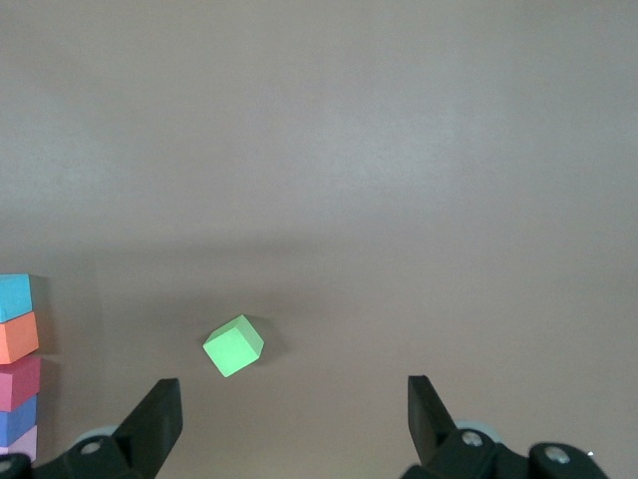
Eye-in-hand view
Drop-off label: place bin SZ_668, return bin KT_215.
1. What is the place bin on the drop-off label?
SZ_668
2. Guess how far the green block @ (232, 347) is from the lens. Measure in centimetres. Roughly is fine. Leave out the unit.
56
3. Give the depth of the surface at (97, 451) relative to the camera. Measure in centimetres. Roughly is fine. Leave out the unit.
10
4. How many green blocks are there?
Just one.
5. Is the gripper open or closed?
It is open.
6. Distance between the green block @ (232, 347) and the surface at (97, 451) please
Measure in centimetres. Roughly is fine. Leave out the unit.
47
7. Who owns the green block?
The photo can't show who owns the green block.
